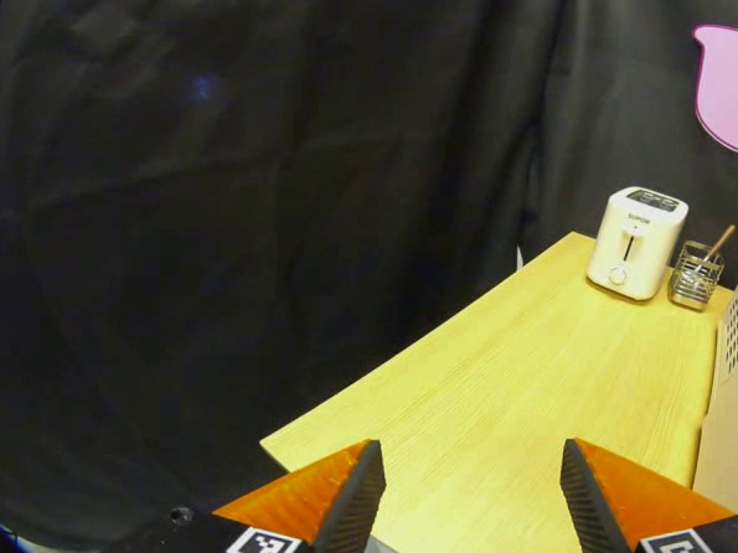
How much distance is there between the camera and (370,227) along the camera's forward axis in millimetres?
585

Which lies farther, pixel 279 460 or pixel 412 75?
pixel 412 75

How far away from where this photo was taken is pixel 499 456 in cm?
29.8

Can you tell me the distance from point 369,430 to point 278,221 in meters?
0.29

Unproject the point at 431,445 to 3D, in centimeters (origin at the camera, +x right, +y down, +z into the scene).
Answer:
(4.6, 16.8, 31.6)

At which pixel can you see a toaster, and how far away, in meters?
[635,242], 0.485 meters

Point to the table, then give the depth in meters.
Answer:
(540, 392), 0.364 meters

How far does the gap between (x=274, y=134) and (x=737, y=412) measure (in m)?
0.57

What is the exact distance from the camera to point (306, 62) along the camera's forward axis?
0.40 metres

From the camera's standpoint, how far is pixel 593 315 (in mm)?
484

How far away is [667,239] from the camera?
0.46 meters

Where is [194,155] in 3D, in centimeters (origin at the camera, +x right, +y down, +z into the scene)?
(-19.0, -13.6, 36.9)

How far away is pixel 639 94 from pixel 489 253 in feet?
1.79

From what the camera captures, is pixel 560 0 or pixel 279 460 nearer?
pixel 279 460

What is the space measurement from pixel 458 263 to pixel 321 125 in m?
0.49

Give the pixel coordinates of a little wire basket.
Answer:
(697,274)

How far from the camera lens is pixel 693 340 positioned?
0.42 metres

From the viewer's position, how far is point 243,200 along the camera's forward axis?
0.43 m

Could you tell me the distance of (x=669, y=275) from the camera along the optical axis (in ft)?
1.84

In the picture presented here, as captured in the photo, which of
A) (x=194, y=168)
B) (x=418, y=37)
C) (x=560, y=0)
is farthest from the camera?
(x=560, y=0)
